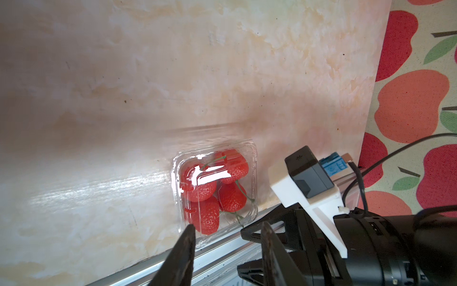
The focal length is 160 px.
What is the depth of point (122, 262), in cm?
16.7
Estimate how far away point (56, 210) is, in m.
0.13
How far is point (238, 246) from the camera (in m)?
0.26
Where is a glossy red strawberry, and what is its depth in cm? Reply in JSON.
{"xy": [232, 199], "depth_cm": 19.4}
